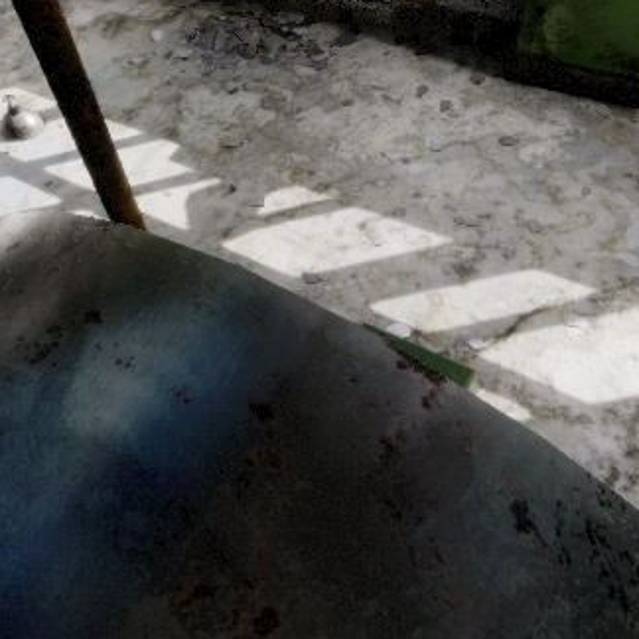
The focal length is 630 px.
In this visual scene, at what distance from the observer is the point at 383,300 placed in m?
5.92

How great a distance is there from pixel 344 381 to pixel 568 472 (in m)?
0.46

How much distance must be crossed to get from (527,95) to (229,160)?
11.2ft

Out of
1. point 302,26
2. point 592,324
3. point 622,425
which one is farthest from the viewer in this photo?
point 302,26

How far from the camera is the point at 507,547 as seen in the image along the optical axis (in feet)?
4.10

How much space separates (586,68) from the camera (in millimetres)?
7033

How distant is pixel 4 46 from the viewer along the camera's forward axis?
873cm

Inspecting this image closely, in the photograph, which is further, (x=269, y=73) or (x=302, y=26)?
(x=302, y=26)

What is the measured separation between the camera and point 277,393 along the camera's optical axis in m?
1.29

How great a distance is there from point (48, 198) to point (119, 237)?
6058mm

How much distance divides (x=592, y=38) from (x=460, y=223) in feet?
8.01

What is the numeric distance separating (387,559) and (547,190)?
601 cm

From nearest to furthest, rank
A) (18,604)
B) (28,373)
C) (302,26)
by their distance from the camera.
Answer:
(18,604) → (28,373) → (302,26)

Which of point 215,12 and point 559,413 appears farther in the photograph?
point 215,12

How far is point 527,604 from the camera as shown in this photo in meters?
1.23

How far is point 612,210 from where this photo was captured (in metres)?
6.39

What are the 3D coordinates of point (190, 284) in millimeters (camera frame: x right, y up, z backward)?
(-303, 82, -1425)

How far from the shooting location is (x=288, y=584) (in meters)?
1.13

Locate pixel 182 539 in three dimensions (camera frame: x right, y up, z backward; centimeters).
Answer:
(-25, -39, -114)

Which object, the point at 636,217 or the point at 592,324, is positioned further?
the point at 636,217

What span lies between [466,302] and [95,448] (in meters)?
4.98

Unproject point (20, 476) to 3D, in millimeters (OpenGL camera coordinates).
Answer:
(-588, -306, -1190)

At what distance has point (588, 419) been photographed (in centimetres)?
525
